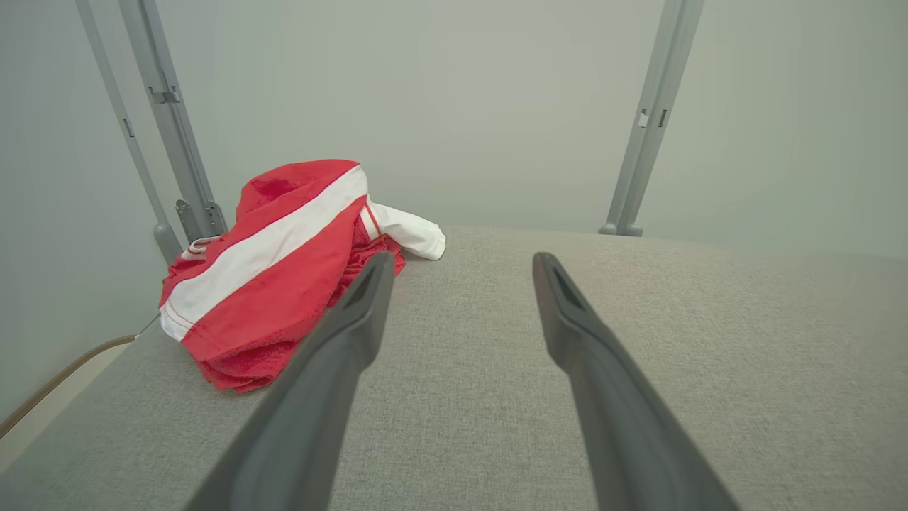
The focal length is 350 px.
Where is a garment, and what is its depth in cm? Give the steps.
Position in the image: (253, 282)
Edges: (180, 340), (369, 200)
Size in pixels = sqrt((369 - 180)^2 + (340 - 200)^2) = 235 px
True size ≈ 20.2 cm
Distance = focal length * true size / size in pixels = 350 * 20.2 / 235 = 30.1 cm
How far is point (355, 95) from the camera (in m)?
0.671
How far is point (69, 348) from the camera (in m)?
0.489
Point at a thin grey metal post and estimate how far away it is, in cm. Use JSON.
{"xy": [165, 238], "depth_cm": 67.9}
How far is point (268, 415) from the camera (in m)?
0.060
